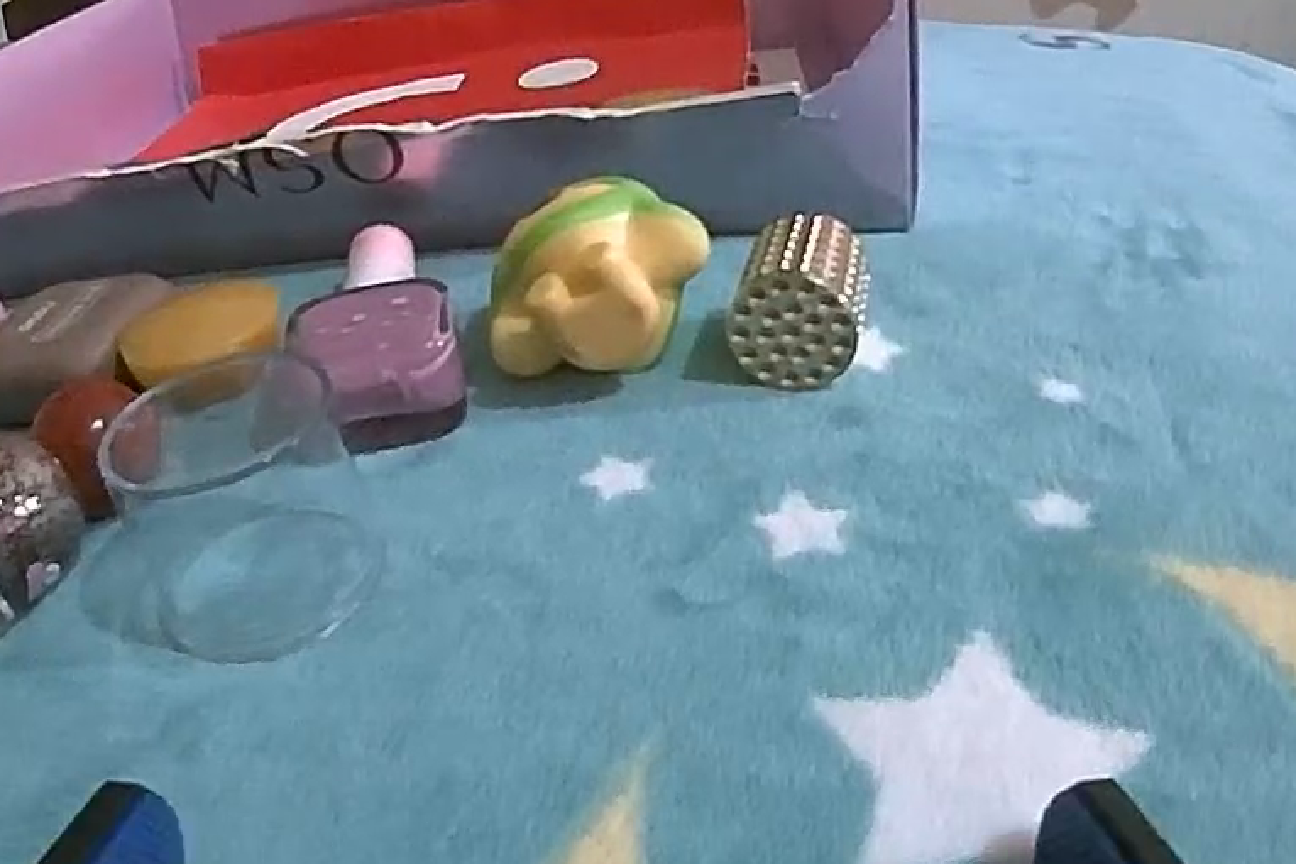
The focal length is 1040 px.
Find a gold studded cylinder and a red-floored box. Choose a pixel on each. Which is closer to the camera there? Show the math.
Gold studded cylinder: pixel (794, 317), depth ≈ 18.9 cm
Red-floored box: pixel (833, 117), depth ≈ 22.9 cm
Compare the depths: 18.9 < 22.9
Closer to the camera: gold studded cylinder
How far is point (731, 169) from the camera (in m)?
0.240
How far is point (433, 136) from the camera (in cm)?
23.4
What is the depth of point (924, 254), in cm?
24.0
